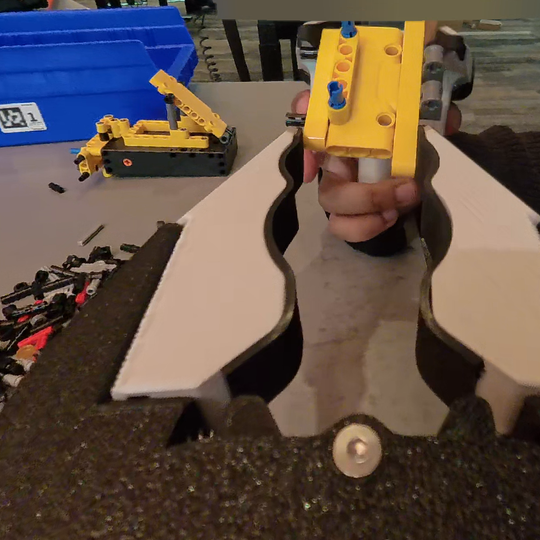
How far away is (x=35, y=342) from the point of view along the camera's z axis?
0.905 feet

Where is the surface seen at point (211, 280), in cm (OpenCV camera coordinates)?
(-0.9, 0.1, 8.5)

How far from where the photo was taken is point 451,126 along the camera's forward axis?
0.259 meters

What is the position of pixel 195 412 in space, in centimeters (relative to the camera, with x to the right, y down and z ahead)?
(-0.9, 1.9, 7.1)

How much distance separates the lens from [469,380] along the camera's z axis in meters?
0.069

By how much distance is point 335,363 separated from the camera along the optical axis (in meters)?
0.235

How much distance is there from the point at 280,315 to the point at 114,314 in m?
0.028

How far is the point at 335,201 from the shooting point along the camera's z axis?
23.9cm

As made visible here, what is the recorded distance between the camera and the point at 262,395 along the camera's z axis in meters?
0.080

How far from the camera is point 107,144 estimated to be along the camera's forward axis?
1.316 feet

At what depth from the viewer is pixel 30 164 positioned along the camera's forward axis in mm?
456

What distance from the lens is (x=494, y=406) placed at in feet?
0.214

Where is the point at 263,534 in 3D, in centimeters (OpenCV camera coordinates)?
(0.1, 2.6, 5.3)
